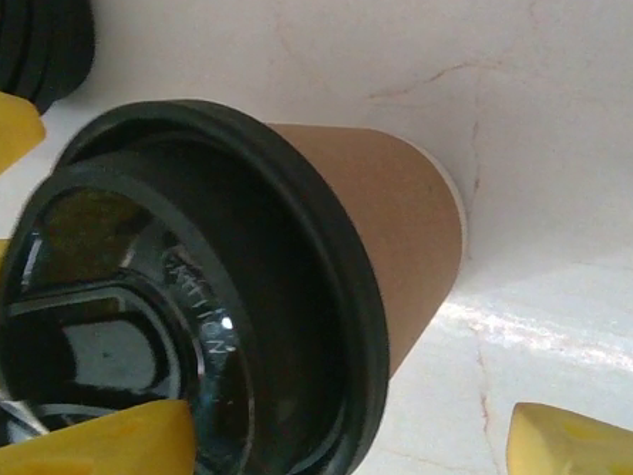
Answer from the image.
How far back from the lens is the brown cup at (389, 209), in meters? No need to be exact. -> 0.12 metres
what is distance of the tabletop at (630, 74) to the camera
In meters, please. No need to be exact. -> 0.14 metres
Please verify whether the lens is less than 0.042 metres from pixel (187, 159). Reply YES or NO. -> NO
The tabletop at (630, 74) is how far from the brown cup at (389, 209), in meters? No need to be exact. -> 0.07 metres
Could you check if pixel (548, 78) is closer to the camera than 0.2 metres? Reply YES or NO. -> YES
